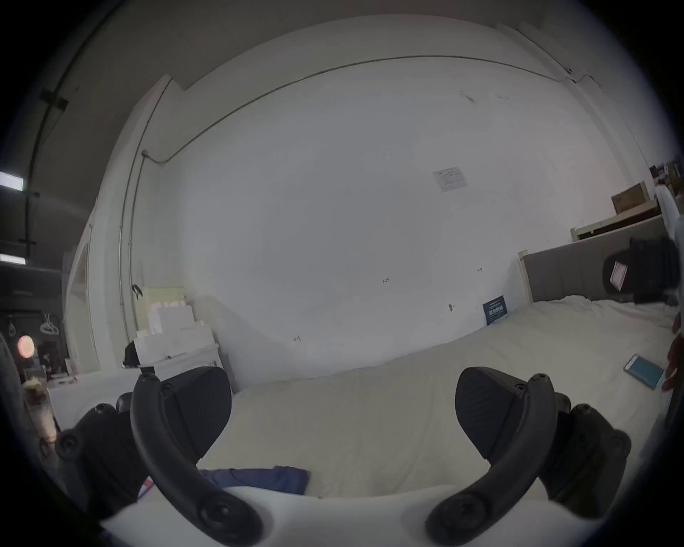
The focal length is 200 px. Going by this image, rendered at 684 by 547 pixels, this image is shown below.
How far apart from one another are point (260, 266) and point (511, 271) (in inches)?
67.89

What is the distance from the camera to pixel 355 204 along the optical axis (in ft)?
4.13

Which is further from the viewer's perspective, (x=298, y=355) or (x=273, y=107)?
(x=273, y=107)

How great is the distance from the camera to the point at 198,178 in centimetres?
154.0

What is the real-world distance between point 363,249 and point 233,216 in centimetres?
104.9

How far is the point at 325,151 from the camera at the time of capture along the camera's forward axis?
132.6 cm

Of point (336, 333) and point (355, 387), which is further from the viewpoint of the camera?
point (336, 333)

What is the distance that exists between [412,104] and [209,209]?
194.9cm

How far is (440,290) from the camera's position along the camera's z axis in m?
1.13

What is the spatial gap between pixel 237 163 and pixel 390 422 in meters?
2.03

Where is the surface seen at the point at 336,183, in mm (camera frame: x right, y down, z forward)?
(-39, -617, 1292)

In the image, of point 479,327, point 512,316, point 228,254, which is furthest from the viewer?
point 228,254

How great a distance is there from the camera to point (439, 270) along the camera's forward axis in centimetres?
114.4

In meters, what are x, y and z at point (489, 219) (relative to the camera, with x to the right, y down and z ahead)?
(0.996, -0.367, 1.105)

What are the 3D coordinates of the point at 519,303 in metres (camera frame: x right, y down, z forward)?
(1.201, 0.200, 1.023)

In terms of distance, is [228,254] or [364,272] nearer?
[364,272]

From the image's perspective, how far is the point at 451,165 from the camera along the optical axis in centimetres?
116.9

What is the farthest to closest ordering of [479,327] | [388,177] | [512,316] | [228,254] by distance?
[228,254], [388,177], [479,327], [512,316]

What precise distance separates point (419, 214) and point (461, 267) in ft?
1.41

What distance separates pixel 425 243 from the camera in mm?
1169

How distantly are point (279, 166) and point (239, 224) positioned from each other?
54.5 centimetres

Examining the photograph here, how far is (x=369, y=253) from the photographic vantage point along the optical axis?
1.22 metres

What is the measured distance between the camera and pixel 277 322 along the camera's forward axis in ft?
4.21
